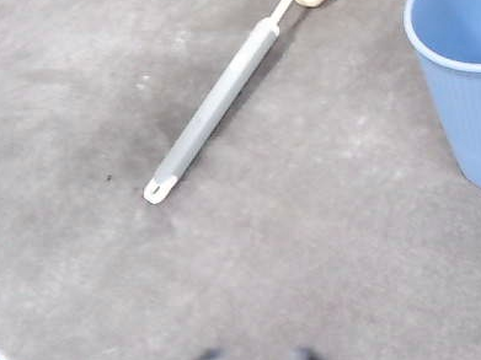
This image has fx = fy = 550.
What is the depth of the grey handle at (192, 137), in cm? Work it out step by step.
Actual size ≈ 16.1 cm
Opposite edges: (149, 201), (272, 22)
Size in pixels = √((272 - 149)² + (201 - 22)²) = 217 px
Distance from the camera = focal length × actual size / size in pixels = 550 × 16.1 / 217 = 40.8 cm
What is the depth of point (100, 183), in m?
0.432
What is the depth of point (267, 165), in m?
0.376
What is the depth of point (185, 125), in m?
0.427
